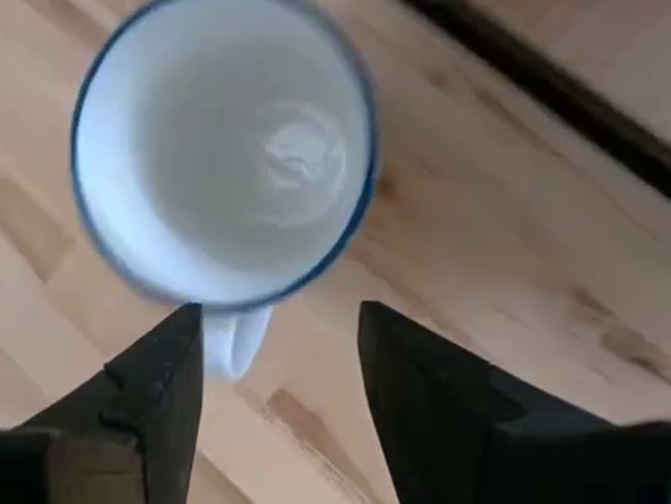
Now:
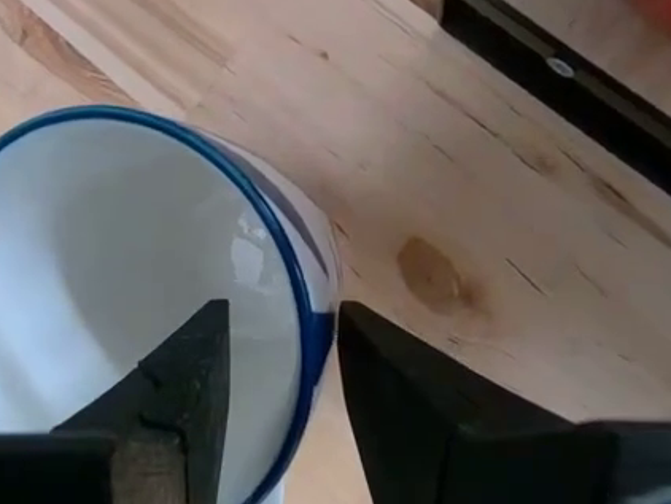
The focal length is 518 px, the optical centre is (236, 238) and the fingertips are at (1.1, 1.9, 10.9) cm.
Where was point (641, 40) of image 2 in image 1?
out of view
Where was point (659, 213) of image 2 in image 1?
[521, 112]
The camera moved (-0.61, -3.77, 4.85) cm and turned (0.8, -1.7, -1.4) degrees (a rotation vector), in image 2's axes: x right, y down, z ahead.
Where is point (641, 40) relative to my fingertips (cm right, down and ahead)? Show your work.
Same point in image 1: out of view, so can't triangulate
Estimated depth ≈ 15.2 cm
Right of the camera = (x − centre x) × depth / focal length = (641 − 236) × 15.2 / 518 = 11.9 cm
Down from the camera = (y − centre y) × depth / focal length = (40 − 238) × 15.2 / 518 = -5.8 cm
From the fingertips = (right, down, depth) − fingertips = (11.9, -5.8, 15.2) − (1.1, 1.9, 10.9) = (10.8, -7.7, 4.3) cm
Between the fingers? no
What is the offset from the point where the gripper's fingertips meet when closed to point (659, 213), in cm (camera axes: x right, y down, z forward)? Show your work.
Same point in image 1: (521, 112)
Lens distortion: small
Corrected for the turn = (521, 112) rotated by (-0.8, 1.7, 1.4) degrees = (543, 125)
Shift in x = 543 − 659 = -116 px
Pixels from centre = 543 − 236 = 307 px
Depth = (focal length × move right − pixels from centre × move ahead) / shift = (518 × (-0.61) − 307 × 4.85) / (-116) = (-315.98 − 1488.95) / (-116) = -1804.93 / (-116) = 15.6 cm
Right of the camera ≈ 12.9 cm
Down from the camera ≈ -0.8 cm
From the fingertips = (right, down, depth) − fingertips = (12.9, -0.8, 15.6) − (1.1, 1.9, 10.9) = (11.8, -2.7, 4.7) cm
Between the fingers? no
